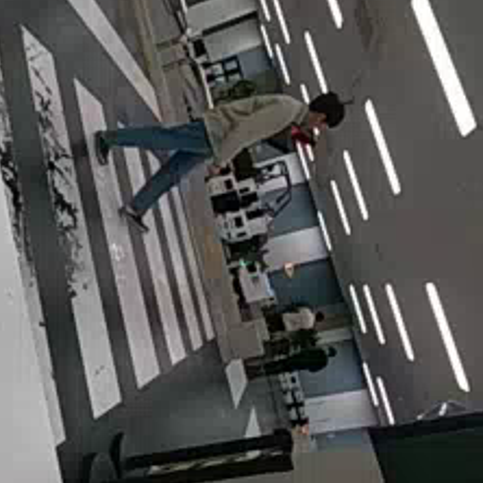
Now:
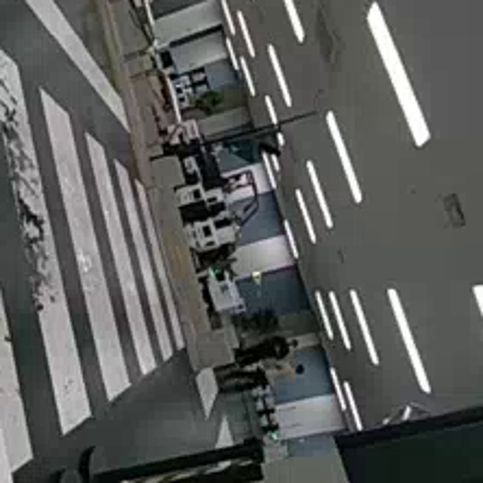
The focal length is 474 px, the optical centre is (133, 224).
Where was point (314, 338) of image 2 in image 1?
[346, 332]
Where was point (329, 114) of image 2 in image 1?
[367, 102]
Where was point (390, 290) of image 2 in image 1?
[428, 285]
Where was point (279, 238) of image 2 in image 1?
[313, 229]
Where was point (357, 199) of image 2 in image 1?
[396, 190]
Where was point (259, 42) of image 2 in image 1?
[295, 28]
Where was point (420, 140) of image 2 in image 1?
[465, 129]
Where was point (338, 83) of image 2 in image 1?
[377, 70]
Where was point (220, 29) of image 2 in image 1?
[255, 16]
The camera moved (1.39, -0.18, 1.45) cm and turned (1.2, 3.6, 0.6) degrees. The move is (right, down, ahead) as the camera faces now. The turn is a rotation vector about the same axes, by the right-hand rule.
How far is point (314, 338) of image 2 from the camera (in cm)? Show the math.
In image 1: (346, 332)
Lens distortion: small
With the camera's turn undone = (346, 332) rotated by (-1.2, -3.6, -0.6) degrees = (313, 338)
Shift in x = 313 - 314 = -1 px, too small to triangulate
Depth ≈ 1397.2 cm
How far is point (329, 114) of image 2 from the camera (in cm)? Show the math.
In image 1: (367, 102)
Lens distortion: small
With the camera's turn undone = (367, 102) rotated by (-1.2, -3.6, -0.6) degrees = (329, 114)
Shift in x = 329 - 329 = 0 px, too small to triangulate
Depth ≈ 626.1 cm
